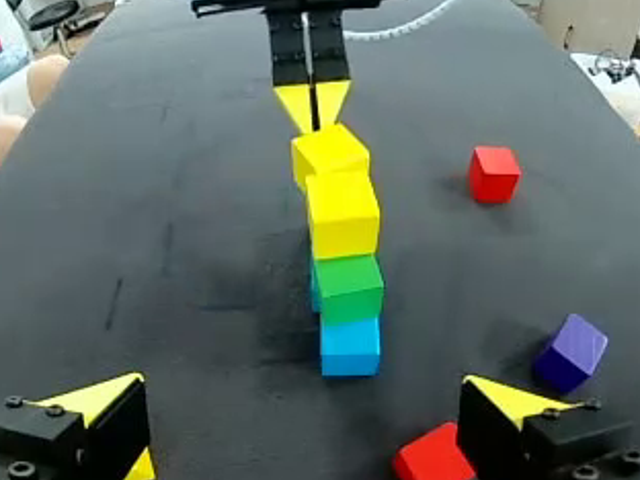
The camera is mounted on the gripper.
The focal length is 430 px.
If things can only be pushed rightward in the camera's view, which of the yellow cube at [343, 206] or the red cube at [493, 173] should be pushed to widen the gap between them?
The red cube.
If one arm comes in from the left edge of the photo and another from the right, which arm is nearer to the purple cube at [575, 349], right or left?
Right.
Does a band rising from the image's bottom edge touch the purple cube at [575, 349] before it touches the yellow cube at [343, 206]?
Yes.
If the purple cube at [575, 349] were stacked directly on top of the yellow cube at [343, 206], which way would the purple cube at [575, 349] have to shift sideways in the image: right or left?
Left.
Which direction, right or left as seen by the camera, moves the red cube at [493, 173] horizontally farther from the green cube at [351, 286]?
Right.
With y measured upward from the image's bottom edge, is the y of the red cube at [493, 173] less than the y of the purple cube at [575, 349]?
No.
